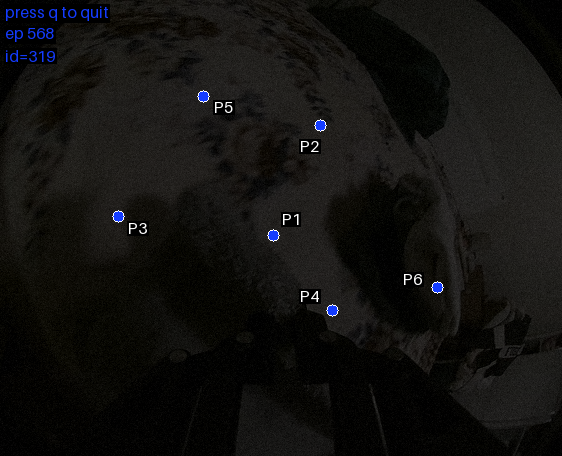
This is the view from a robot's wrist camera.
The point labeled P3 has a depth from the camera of 208 mm.
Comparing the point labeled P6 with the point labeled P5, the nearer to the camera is the point labeled P5.
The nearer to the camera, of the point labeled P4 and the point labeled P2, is the point labeled P4.
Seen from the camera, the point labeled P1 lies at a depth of 310 mm.
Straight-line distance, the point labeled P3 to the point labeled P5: 231 mm.
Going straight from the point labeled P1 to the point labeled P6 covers 329 mm.
